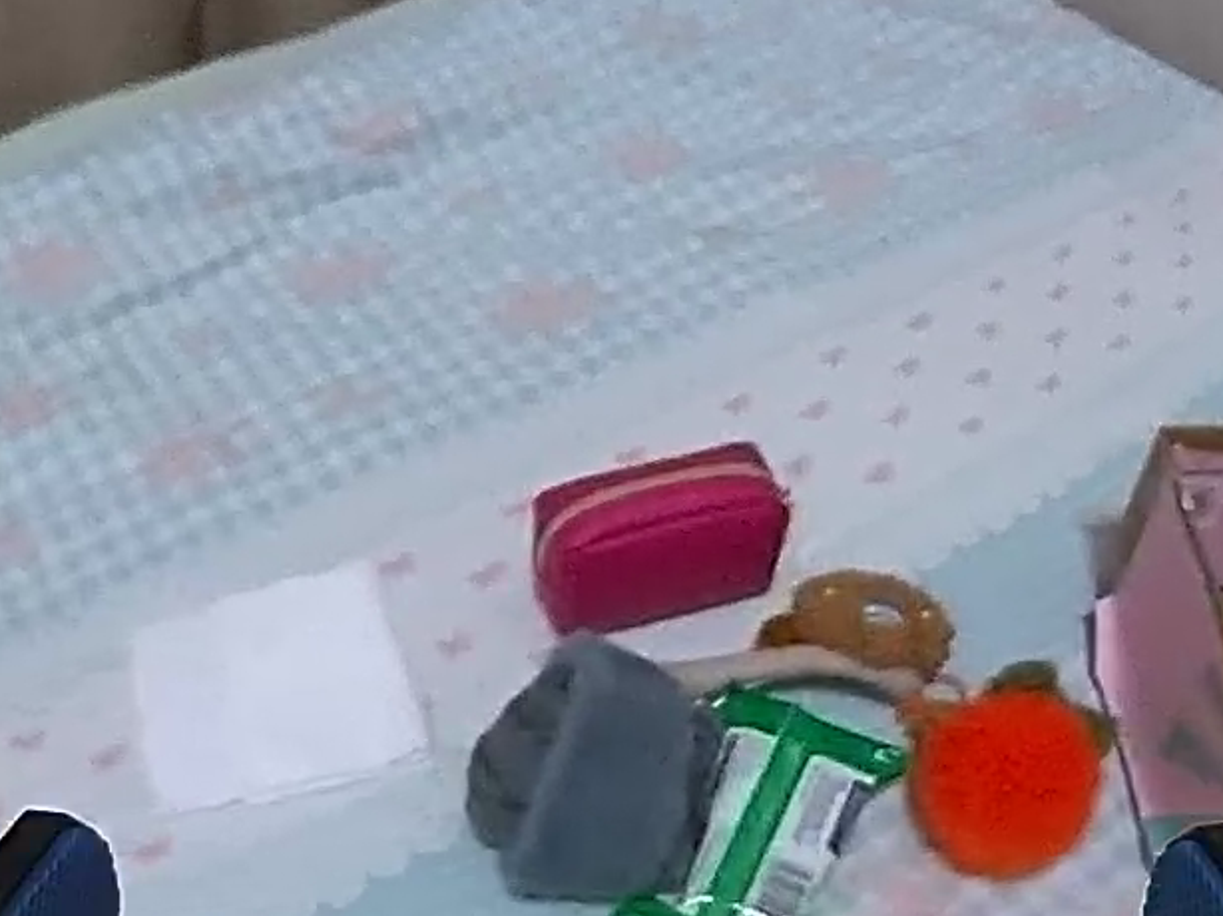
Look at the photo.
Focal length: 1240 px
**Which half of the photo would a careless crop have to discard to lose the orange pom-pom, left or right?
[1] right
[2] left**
[1]

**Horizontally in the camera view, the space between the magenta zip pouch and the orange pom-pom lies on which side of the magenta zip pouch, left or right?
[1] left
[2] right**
[2]

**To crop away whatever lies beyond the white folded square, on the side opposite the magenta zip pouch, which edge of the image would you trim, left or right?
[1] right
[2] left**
[2]

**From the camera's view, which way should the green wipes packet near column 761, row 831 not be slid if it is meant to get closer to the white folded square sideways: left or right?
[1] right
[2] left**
[1]

